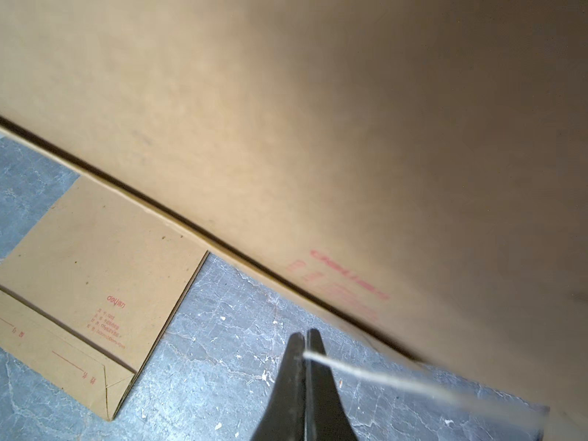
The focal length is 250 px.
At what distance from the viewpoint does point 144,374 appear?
10.45 inches

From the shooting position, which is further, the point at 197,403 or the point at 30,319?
the point at 30,319

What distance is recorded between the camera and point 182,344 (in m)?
0.28

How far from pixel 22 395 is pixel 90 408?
0.260 ft

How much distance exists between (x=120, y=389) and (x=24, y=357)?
11.7 cm

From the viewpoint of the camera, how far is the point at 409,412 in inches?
9.18

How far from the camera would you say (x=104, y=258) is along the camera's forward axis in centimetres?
31.9

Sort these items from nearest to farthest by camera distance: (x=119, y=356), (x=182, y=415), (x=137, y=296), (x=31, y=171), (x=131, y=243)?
(x=182, y=415)
(x=119, y=356)
(x=137, y=296)
(x=131, y=243)
(x=31, y=171)

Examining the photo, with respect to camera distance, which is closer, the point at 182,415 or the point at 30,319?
the point at 182,415

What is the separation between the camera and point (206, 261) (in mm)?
313

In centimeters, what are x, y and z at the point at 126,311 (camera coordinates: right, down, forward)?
(-18.9, 9.5, 28.9)

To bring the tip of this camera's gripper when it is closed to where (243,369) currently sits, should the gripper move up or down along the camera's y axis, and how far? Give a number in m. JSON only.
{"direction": "down", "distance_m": 0.094}

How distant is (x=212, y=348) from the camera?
0.889 ft

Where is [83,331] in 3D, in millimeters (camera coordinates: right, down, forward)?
(-229, 113, 283)

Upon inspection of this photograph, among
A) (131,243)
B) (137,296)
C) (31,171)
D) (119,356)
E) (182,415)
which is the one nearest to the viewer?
(182,415)

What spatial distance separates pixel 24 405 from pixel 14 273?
14.5 cm

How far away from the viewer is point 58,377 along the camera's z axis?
26.5 cm

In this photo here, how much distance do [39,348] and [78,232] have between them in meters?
0.13

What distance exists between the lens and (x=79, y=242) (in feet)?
1.09

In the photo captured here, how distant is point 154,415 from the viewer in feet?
0.82

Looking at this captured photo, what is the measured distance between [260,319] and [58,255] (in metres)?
0.27

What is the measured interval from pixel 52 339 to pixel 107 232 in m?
0.12

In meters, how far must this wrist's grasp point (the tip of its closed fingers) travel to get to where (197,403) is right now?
0.22

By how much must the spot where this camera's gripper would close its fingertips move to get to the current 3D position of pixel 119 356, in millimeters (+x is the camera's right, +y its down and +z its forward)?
(-186, 84, 173)

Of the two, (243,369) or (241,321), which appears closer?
(243,369)

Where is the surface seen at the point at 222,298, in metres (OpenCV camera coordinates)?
(-0.082, 0.084, 0.292)
